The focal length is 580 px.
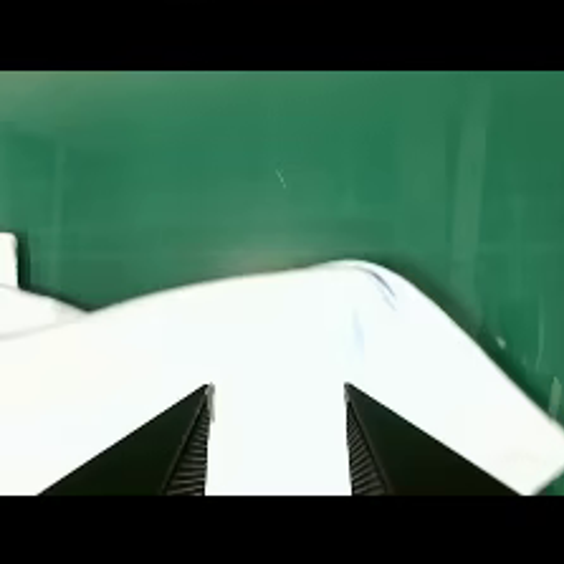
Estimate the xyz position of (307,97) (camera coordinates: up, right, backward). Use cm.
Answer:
(10.2, 1.4, -32.8)

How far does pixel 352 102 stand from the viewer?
0.321 m

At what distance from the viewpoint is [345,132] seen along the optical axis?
0.320m

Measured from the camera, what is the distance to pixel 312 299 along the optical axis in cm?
30.2

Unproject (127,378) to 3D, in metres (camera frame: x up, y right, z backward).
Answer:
(-0.056, -0.089, -0.328)

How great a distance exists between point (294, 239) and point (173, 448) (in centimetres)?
21.0

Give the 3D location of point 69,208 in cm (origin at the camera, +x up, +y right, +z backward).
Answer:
(4.7, -13.7, -36.9)

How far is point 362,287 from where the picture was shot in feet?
0.977

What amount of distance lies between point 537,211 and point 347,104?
0.365ft

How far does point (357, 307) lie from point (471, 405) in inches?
2.83

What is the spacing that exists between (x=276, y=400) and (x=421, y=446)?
182 millimetres

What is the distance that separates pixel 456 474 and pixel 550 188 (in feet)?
0.708

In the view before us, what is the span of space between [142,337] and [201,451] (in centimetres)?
19.1

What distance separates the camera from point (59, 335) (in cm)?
34.4

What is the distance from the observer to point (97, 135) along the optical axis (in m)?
0.367

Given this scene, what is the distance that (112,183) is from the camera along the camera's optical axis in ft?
1.181

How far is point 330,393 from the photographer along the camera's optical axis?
0.970ft

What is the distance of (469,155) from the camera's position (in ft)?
0.987
